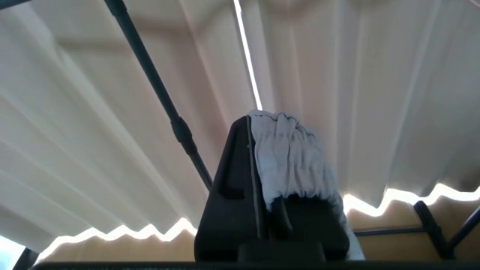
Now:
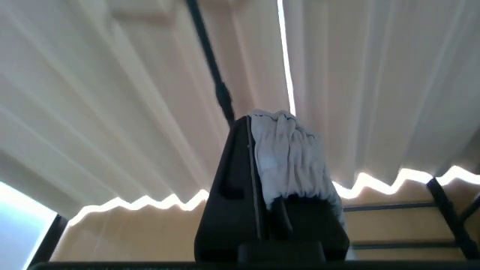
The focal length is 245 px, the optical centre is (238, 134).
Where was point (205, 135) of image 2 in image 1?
[177, 163]
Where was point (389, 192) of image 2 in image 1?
[376, 214]
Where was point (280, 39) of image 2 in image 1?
[245, 66]
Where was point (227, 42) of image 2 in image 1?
[191, 69]
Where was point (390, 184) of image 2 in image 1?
[376, 206]
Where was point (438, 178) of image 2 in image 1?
[424, 199]
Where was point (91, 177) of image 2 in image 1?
[60, 208]
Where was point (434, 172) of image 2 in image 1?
[420, 192]
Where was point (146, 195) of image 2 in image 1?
[123, 225]
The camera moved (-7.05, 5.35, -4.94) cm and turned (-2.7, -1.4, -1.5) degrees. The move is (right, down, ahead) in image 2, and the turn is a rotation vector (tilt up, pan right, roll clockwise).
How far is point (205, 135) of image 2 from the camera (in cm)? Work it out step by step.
In image 1: (177, 163)
Lens distortion: small
With the camera's turn undone = (177, 163) rotated by (2.7, 1.4, 1.5) degrees = (183, 150)
Parallax in x = 183 - 205 = -22 px
Pixels from centre = 183 - 238 = -55 px
Depth = (focal length · move right - pixels from centre · move ahead) / parallax = (245 · (-7.05) - (-55) · (-4.94)) / (-22) = (-1727.25 - 271.7) / (-22) = -1998.95 / (-22) = 90.9 cm
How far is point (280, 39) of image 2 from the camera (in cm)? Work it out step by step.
In image 1: (245, 66)
Lens distortion: small
With the camera's turn undone = (245, 66) rotated by (2.7, 1.4, 1.5) degrees = (253, 54)
Parallax in x = 253 - 280 = -27 px
Pixels from centre = 253 - 238 = 15 px
Depth = (focal length · move right - pixels from centre · move ahead) / parallax = (245 · (-7.05) - 15 · (-4.94)) / (-27) = (-1727.25 - (-74.1)) / (-27) = -1653.15 / (-27) = 61.2 cm
